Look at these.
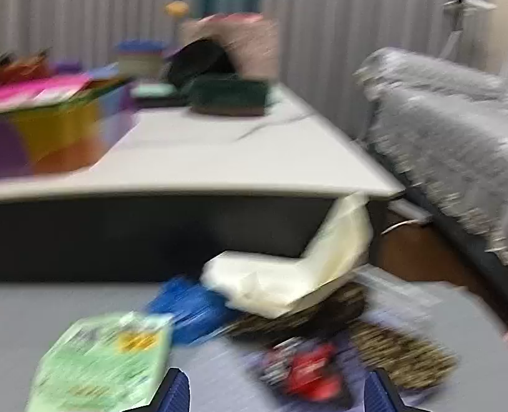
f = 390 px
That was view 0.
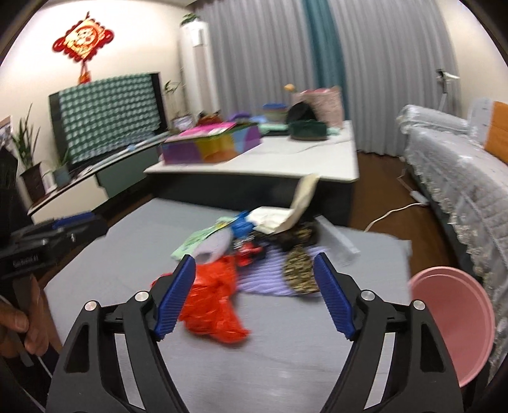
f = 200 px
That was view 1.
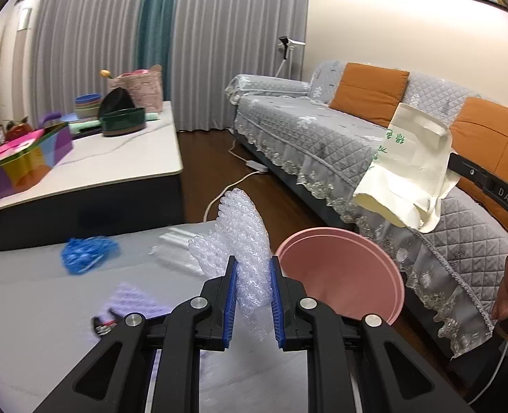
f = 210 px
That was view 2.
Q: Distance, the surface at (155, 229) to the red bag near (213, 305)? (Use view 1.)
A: 0.311m
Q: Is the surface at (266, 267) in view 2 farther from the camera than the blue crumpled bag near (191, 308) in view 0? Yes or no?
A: no
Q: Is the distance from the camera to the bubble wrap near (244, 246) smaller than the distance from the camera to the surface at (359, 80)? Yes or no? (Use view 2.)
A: yes
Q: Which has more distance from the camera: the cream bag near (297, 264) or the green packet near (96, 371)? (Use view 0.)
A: the cream bag
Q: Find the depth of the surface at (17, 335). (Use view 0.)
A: 0.274m
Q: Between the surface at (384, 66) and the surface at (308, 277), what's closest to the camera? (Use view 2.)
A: the surface at (308, 277)
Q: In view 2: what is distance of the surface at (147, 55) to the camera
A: 1.367m
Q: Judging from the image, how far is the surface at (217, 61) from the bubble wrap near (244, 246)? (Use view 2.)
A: 2.172m
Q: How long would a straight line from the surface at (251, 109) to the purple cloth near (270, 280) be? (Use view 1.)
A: 2.258m
